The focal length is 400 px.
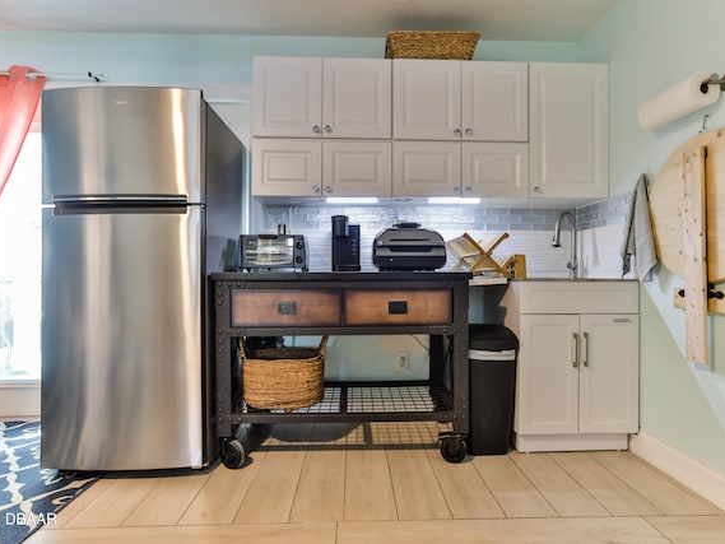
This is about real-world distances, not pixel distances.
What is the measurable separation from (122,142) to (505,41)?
2349mm

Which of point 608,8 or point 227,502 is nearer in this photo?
point 227,502

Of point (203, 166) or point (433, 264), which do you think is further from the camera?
point (433, 264)

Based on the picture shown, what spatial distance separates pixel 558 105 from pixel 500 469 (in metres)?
1.98

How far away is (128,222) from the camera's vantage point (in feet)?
5.59

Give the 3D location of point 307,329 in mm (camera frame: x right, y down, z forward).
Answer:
(-253, 265, 1824)

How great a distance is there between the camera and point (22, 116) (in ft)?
7.53

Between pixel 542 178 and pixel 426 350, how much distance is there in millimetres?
1253

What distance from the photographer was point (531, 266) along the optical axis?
2599 millimetres

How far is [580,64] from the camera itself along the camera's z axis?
7.43 feet

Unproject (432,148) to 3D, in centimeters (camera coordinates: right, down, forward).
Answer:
(40, -70, 223)

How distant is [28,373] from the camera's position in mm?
2536

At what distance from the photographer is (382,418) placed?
184 centimetres

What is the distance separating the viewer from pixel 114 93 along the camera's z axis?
66.7 inches

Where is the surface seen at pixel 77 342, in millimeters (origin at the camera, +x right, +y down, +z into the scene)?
(-1238, 304, 1712)

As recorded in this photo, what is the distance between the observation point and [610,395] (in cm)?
199

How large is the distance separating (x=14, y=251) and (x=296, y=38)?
227 cm

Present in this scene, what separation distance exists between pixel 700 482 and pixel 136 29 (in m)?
3.76

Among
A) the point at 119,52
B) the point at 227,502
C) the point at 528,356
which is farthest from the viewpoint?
the point at 119,52

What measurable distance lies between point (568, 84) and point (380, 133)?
112cm

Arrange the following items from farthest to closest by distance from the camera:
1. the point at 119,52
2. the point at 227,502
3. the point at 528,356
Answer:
the point at 119,52
the point at 528,356
the point at 227,502

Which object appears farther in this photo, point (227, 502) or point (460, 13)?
point (460, 13)

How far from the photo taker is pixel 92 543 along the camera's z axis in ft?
4.35
